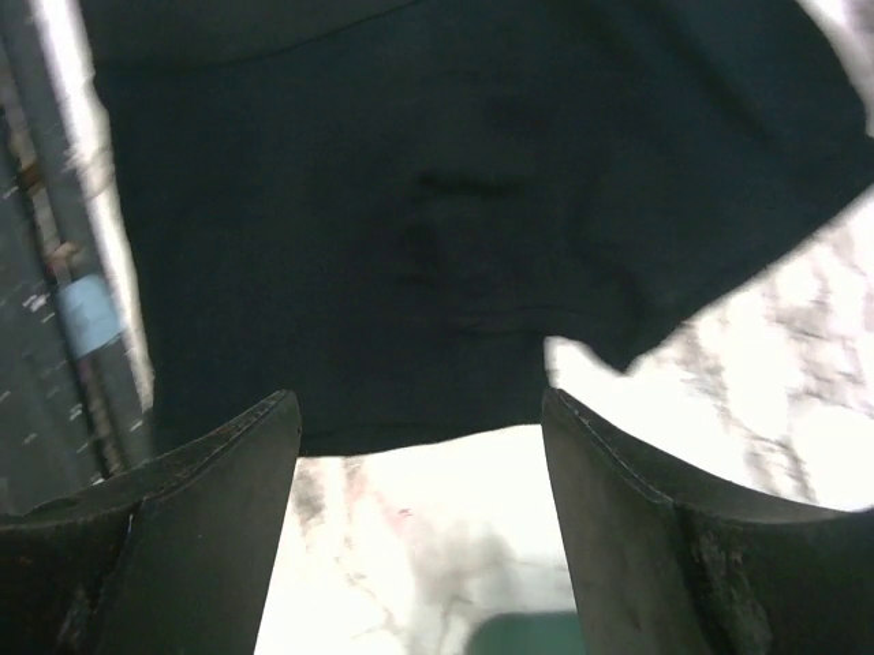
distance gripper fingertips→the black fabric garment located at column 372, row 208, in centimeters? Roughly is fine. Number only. 12
